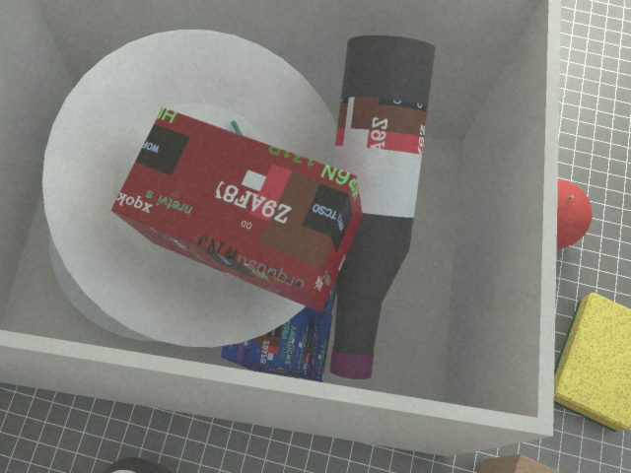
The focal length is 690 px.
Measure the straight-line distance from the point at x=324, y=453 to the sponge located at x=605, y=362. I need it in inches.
9.6 inches.
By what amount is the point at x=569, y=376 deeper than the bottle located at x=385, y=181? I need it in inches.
4.9 inches.
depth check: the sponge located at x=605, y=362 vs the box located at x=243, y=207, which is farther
The sponge.
